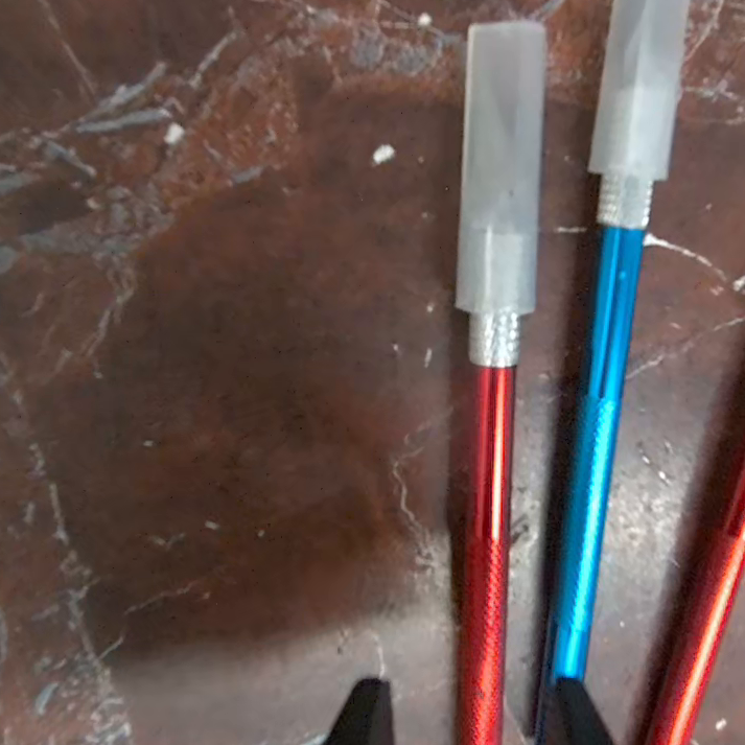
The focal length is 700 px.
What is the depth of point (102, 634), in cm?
11.2
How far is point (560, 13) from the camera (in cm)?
11.4
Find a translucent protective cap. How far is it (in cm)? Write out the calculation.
Pixel: (509, 46)
Endpoints: (461, 165), (541, 169)
Apparent span = √((541 - 461)² + (169 - 165)²) = 80 px
Physical span ≈ 1.2 cm
Distance = focal length × physical span / apparent span = 700 × 1.2 / 80 = 10.5 cm
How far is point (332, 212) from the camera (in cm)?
11.0
